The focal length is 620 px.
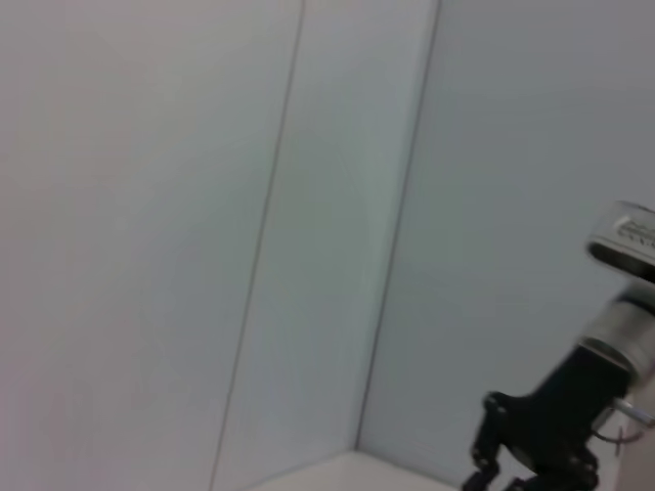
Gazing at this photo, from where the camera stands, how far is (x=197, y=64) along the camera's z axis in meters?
0.604

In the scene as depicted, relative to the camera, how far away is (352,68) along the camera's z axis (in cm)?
87.6

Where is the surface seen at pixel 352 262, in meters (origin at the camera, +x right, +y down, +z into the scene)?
(0.049, 0.022, 0.965)

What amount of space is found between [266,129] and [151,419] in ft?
1.111

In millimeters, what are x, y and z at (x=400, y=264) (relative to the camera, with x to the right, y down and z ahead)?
(138, 28, 1078)

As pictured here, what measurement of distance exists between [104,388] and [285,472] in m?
0.394

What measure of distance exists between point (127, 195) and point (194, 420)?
10.72 inches

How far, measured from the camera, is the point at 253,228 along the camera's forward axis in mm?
725

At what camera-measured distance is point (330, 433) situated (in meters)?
0.985

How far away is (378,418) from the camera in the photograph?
1068 millimetres

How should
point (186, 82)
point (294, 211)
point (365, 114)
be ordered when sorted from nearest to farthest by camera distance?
1. point (186, 82)
2. point (294, 211)
3. point (365, 114)

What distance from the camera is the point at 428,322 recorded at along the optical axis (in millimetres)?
1046

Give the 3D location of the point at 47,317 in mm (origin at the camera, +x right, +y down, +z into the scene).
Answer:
(-217, 55, 500)

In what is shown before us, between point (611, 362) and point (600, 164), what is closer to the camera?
point (611, 362)

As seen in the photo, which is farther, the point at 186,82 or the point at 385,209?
the point at 385,209

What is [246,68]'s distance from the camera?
26.37 inches

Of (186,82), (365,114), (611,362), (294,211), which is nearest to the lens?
(611,362)

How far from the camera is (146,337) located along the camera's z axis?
0.599 metres

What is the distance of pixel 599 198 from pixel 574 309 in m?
0.170

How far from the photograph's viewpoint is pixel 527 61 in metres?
1.011

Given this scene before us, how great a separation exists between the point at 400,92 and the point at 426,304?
1.162 feet

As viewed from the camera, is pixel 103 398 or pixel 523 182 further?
pixel 523 182

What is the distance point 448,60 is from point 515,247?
34.1 centimetres
